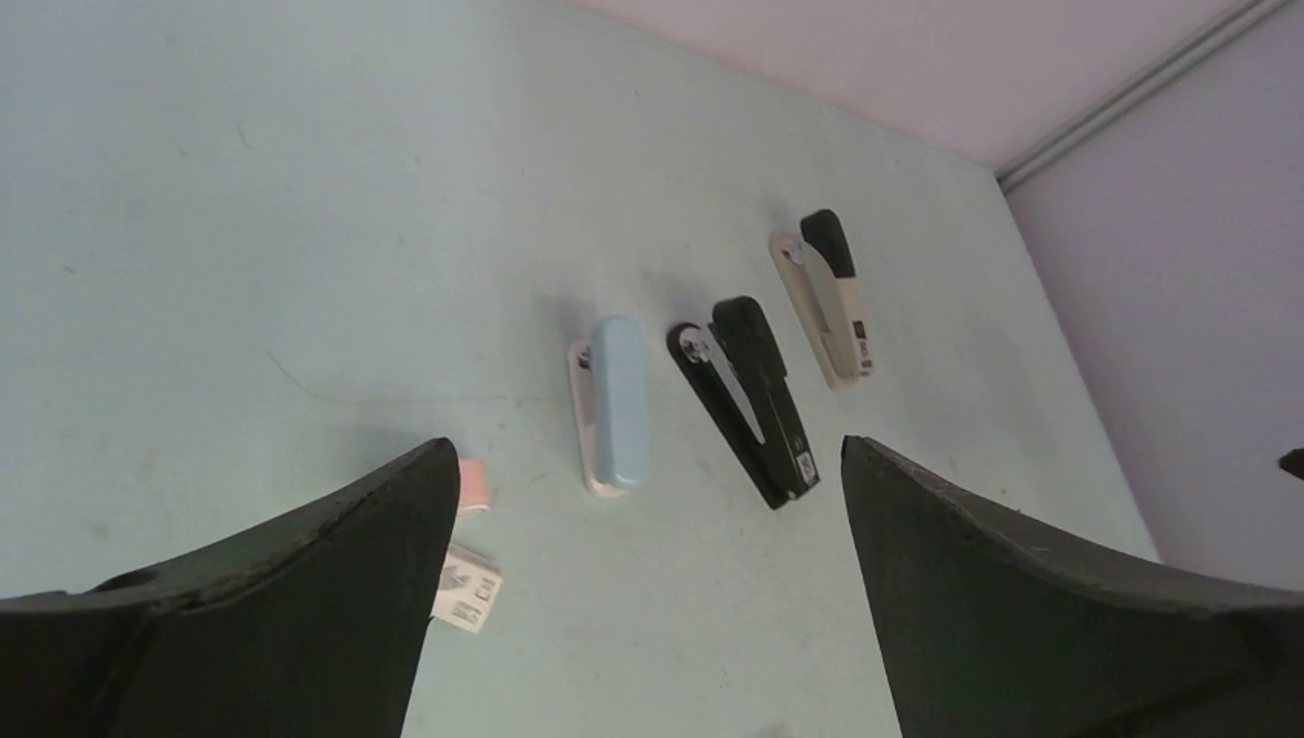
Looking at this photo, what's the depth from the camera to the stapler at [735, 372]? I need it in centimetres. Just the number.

45.7

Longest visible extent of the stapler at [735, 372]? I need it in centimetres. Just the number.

13.3

